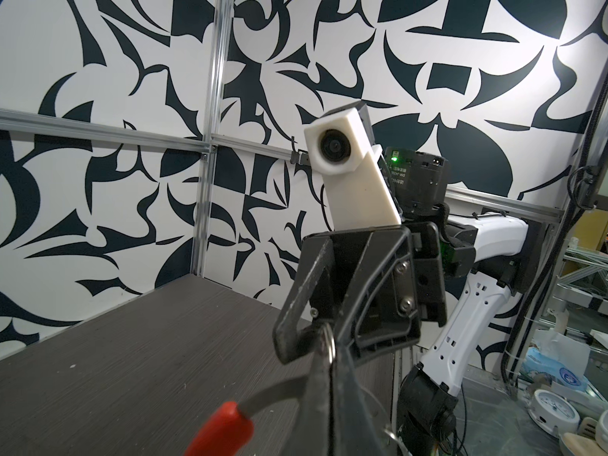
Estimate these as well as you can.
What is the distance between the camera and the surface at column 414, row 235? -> ~167 millimeters
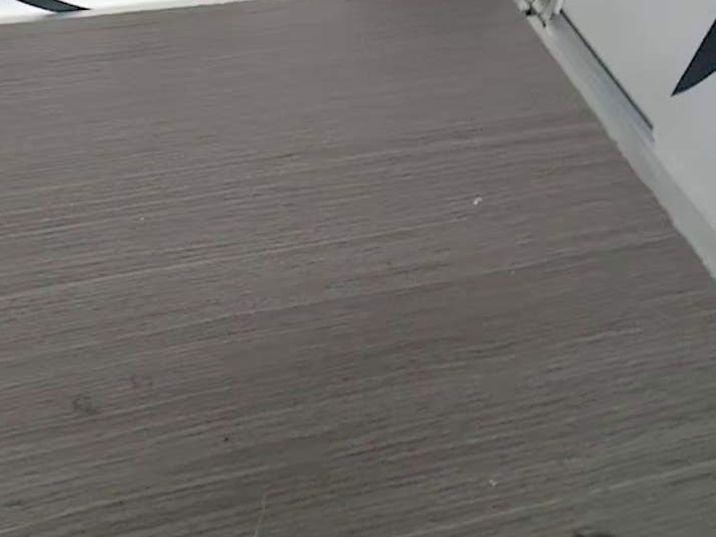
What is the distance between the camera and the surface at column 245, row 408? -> ~284 millimeters
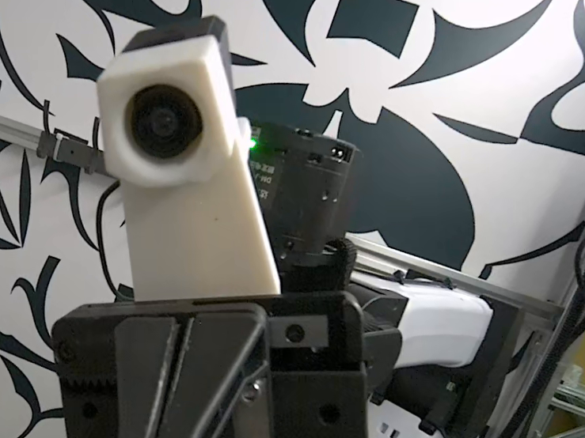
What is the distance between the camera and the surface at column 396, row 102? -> ~778 millimeters
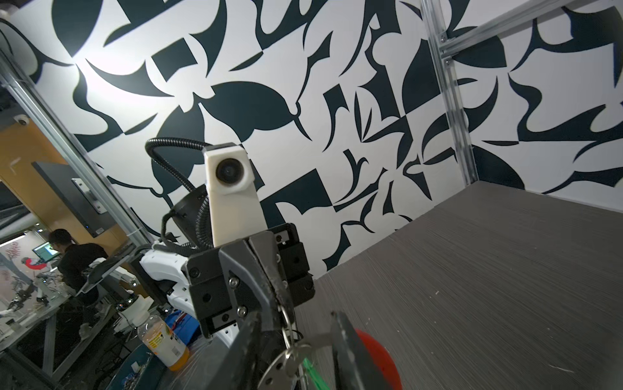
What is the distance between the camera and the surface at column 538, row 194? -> ~562 millimeters
